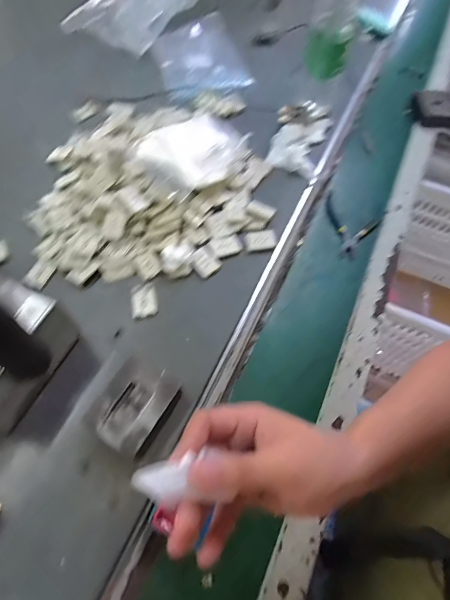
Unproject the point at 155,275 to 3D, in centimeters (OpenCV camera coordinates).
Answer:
(-8.7, -3.1, 44.6)

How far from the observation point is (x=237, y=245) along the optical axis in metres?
0.47

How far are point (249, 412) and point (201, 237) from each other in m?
0.28

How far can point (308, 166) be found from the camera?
54.3 centimetres

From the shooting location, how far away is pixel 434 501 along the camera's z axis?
1.056 feet

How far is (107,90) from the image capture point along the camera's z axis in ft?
2.36

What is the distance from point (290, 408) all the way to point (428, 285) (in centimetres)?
74.8

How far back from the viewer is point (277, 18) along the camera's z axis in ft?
2.35

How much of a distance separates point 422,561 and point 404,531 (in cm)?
2.4

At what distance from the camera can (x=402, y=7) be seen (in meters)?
0.96

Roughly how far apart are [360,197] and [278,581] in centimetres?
52.3

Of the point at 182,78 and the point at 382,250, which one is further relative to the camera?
the point at 182,78

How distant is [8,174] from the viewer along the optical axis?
797mm

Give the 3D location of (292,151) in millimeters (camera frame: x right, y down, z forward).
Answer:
(104, -229, 546)

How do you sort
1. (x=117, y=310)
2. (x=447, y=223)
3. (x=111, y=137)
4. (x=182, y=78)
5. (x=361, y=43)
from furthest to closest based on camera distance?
(x=447, y=223) > (x=361, y=43) > (x=182, y=78) > (x=111, y=137) > (x=117, y=310)

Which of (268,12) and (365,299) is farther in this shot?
(268,12)

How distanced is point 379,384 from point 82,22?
99.4 cm

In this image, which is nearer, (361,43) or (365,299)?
(365,299)

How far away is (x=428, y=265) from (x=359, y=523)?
0.81 metres

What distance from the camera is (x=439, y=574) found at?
297 millimetres

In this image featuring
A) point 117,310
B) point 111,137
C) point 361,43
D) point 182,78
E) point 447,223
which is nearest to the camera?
point 117,310

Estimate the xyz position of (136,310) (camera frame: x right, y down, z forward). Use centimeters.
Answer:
(-10.6, 1.2, 42.2)

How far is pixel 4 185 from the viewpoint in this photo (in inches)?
31.66
